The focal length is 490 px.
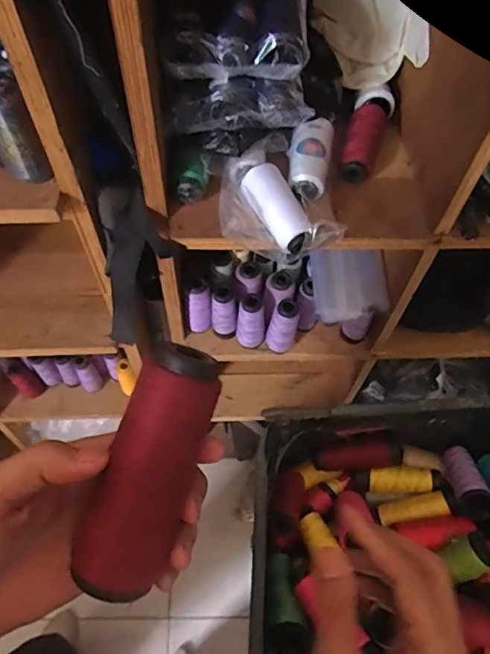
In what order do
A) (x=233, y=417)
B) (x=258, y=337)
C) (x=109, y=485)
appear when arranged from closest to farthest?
(x=109, y=485) < (x=258, y=337) < (x=233, y=417)

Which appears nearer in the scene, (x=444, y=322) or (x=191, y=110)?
(x=191, y=110)

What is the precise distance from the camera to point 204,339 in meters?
0.841

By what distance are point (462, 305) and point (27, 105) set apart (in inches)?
27.61

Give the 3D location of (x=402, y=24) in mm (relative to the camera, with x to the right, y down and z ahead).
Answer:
(200, -384, 617)

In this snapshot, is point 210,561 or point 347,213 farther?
point 210,561

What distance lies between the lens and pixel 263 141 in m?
0.580

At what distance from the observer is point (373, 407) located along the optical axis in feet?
2.035

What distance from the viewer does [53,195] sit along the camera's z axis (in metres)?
0.540

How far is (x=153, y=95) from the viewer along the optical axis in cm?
45.8

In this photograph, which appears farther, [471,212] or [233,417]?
[233,417]

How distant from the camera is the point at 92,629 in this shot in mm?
1153

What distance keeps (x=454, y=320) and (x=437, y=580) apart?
0.650m

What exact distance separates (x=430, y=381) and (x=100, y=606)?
940 mm

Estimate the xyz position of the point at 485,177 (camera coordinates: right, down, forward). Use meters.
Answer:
(0.267, -0.165, 0.539)

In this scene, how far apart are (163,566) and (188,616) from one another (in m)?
1.104

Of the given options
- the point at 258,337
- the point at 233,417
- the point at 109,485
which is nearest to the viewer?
the point at 109,485

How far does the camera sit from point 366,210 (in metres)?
0.594

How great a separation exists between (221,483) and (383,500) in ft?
2.151

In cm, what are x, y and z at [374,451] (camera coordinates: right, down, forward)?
(18.3, 17.5, 68.7)

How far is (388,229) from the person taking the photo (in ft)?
1.930

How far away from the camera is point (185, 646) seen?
3.722 feet

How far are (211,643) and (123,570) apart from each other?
44.08 inches
